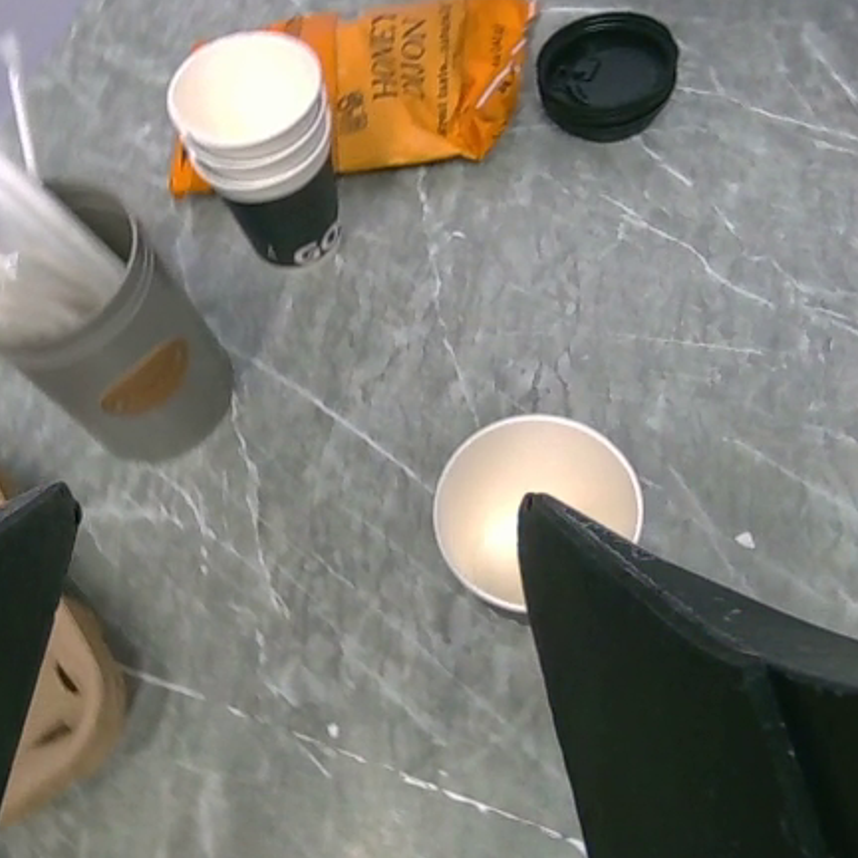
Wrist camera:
the black lid at x=610, y=66 grasp width (inches): 3.5
